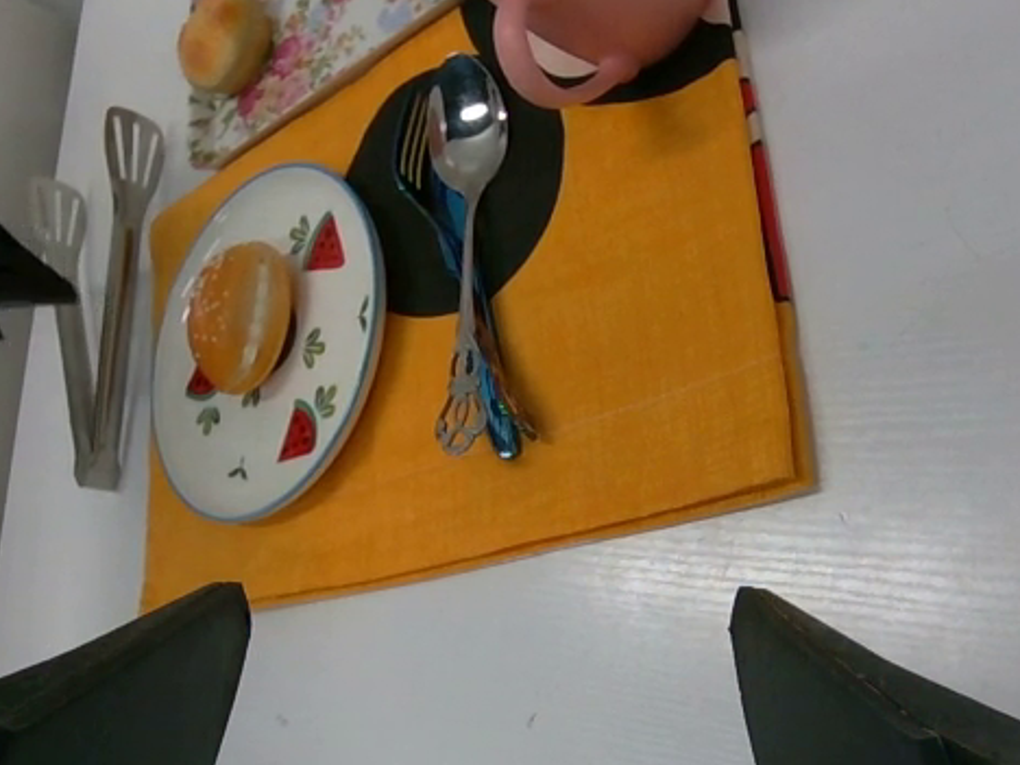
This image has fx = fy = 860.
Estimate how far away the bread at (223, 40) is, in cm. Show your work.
True span ≈ 5.6 cm
Opposite edges: (185, 22), (265, 61)
Span in pixels = √((265 − 185)² + (61 − 22)²) = 89 px
Distance = focal length × true span ÷ span in pixels = 860 × 5.6 ÷ 89 = 54.1 cm
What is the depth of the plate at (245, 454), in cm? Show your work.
True span ≈ 20.2 cm
Opposite edges: (224, 522), (313, 167)
Span in pixels = √((313 − 224)² + (522 − 167)²) = 366 px
Distance = focal length × true span ÷ span in pixels = 860 × 20.2 ÷ 366 = 47.5 cm
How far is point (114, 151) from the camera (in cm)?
61.6
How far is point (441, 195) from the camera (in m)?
0.418
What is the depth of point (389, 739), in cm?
40.2
